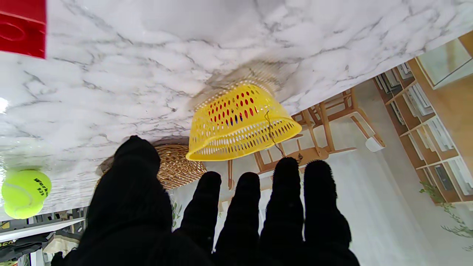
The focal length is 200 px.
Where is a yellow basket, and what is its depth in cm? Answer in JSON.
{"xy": [232, 131], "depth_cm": 23.9}
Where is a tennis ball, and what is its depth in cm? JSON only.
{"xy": [27, 184], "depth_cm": 33.1}
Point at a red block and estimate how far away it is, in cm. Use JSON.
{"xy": [22, 12], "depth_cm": 10.2}
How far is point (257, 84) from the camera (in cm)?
29.0
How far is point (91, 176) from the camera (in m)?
0.507
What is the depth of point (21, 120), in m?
0.219
